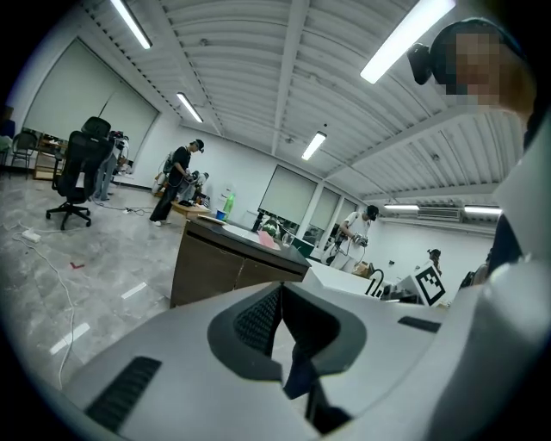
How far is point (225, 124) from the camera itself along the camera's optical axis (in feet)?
10.748

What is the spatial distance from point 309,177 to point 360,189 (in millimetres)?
1850

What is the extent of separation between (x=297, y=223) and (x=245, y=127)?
3.446m

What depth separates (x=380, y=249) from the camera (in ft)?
13.929

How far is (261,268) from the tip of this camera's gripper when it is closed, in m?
0.681

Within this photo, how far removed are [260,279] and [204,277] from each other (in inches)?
13.48

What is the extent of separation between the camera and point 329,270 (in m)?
1.557

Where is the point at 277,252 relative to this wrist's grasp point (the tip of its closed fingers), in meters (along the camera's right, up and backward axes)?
(-0.007, -0.142, -0.664)

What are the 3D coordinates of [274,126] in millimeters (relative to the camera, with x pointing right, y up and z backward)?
(-78, 2275, -2740)

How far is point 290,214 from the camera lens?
4480mm

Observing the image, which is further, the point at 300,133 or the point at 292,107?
the point at 300,133

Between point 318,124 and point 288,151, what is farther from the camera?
point 288,151

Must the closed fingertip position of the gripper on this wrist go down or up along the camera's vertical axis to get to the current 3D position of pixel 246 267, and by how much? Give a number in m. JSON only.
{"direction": "down", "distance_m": 0.222}

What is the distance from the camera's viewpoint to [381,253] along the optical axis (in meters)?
4.151

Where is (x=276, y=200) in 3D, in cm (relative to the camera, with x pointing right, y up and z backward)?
(-2.1, 68.8, -436.7)

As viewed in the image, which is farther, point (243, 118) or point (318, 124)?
point (243, 118)

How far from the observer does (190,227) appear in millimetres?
657

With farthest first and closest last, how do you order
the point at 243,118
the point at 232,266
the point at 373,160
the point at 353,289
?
the point at 243,118, the point at 373,160, the point at 353,289, the point at 232,266

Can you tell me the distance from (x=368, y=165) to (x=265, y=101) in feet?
8.912

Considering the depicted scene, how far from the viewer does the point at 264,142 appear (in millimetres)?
3722

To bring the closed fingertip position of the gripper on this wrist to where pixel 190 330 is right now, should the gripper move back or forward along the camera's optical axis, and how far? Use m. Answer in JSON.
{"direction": "back", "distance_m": 0.064}

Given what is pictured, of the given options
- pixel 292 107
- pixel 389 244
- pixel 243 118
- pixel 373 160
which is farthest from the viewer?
pixel 389 244

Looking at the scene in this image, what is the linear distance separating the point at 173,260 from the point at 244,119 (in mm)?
3448

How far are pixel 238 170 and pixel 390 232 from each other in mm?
5953

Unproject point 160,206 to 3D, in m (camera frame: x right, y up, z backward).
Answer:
(-2.086, 0.256, -1.867)

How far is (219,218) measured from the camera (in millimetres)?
892

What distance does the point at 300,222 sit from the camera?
14.957 feet
